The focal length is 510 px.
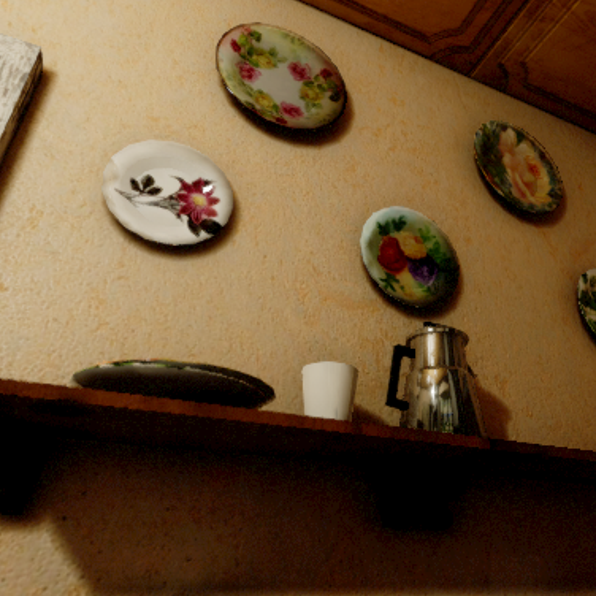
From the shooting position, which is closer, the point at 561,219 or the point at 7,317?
the point at 7,317

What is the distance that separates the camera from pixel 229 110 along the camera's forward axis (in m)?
1.35

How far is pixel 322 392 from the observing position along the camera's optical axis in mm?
948

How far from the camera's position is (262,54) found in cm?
145

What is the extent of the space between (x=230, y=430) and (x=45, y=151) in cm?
74

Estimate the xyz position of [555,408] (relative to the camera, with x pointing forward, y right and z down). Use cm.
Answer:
(131, 71, 30)

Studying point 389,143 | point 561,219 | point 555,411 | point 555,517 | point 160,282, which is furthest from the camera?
point 561,219

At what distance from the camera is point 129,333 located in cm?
104

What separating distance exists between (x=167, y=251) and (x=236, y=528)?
576 millimetres

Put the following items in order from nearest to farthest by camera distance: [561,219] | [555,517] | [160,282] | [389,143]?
1. [160,282]
2. [555,517]
3. [389,143]
4. [561,219]

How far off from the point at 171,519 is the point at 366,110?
121cm

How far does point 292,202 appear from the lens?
4.25ft

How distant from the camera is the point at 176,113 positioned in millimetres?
1289

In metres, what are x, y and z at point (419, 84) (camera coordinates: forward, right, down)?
(1.67, 0.42, -0.72)

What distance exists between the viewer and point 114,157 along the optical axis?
1.15m

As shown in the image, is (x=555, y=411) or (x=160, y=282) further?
(x=555, y=411)

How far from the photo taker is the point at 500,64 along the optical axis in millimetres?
1727

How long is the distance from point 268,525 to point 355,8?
1528 millimetres

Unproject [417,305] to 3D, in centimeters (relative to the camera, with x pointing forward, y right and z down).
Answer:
(125, 31, 2)

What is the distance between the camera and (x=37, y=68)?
3.85 feet

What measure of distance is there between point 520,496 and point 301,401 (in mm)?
589

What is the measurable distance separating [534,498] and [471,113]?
1.26 m
